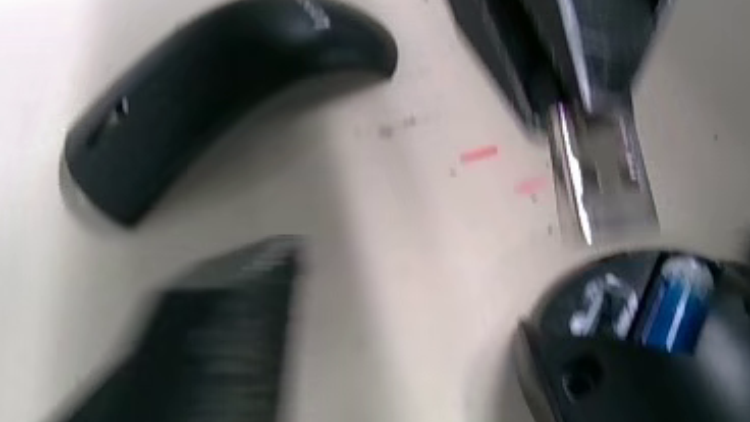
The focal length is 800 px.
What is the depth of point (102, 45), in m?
0.313
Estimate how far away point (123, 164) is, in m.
0.251
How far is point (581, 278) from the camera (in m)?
0.185
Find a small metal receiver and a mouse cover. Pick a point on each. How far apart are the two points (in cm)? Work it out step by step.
Small metal receiver: at (596, 166), depth ~ 9.6 cm
Mouse cover: at (212, 84), depth ~ 25.3 cm
Gap in the image plane ~ 9.7 cm
Depth gap = 25.3 - 9.6 = 15.7 cm
Distance = sqrt(gap in the image plane**2 + depth gap**2) = sqrt(9.7**2 + 15.7**2) = 18.5 cm
